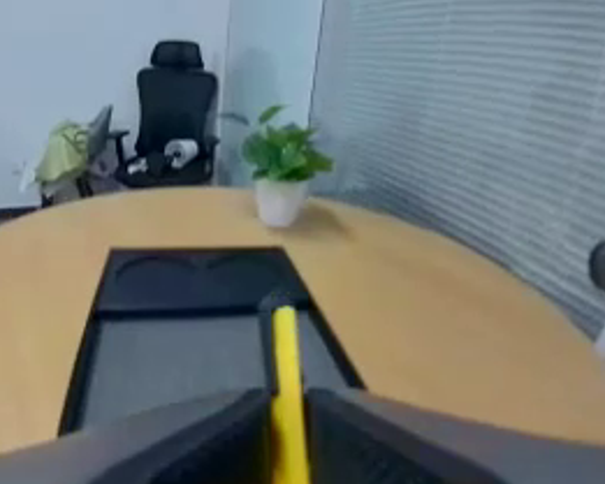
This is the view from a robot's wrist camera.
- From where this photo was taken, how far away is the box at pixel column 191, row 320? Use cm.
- 30.2cm, roughly.
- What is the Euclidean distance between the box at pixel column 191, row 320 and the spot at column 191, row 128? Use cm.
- I'd say 206.9cm.
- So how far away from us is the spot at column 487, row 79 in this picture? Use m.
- 0.659m or so.
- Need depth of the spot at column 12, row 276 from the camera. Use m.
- Looks like 0.391m.
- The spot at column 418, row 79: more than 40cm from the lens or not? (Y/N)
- Y.
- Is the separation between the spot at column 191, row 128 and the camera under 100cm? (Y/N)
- N.
